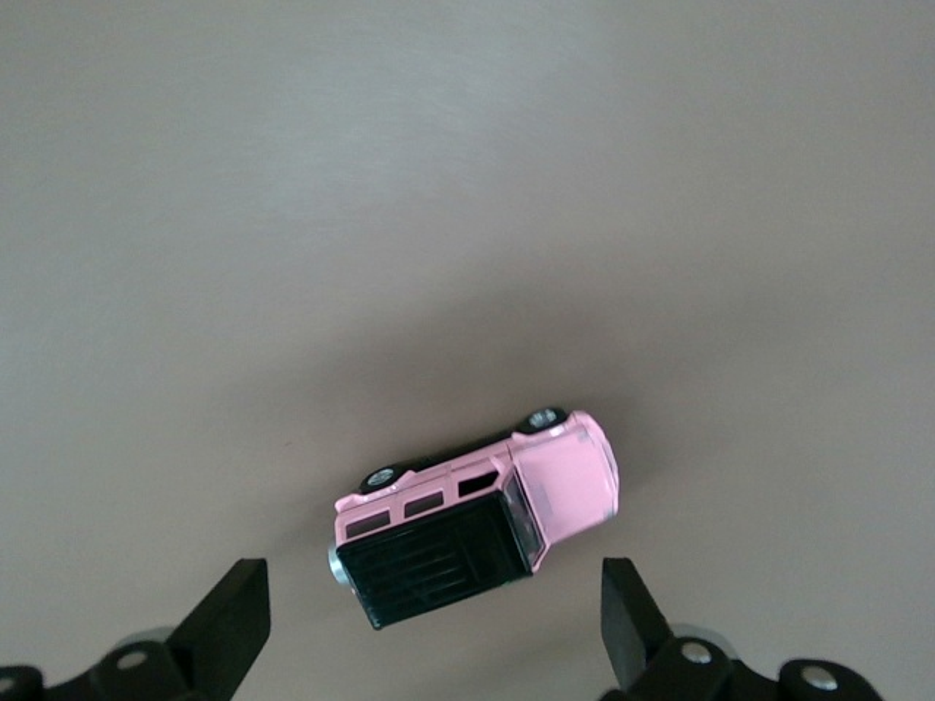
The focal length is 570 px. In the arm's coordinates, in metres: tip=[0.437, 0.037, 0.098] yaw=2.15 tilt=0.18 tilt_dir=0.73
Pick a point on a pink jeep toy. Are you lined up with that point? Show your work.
Pink jeep toy: pixel (453, 525)
Where the gripper would land: (443, 427)
Offset right in the image ≈ 0.004 m
Offset up in the image ≈ -0.019 m
Image right, in the arm's axes = (cos(yaw), sin(yaw)) = (cos(2.15), sin(2.15)) = (-0.547, 0.837)
Image up, in the arm's axes = (-sin(yaw), cos(yaw)) = (-0.837, -0.547)
Move = offset right × image right + offset up × image up = 0.004 × (-0.547, 0.837) + (-0.019) × (-0.837, -0.547) = (0.014, 0.014) m
Goal = tip + move = (0.437, 0.037) + (0.014, 0.014) = (0.451, 0.051) m
Distance to move = √(0.014² + 0.014²) = 0.01980 m
Lined up (within 0.02 m)? 0.01980 < 0.02, so yes
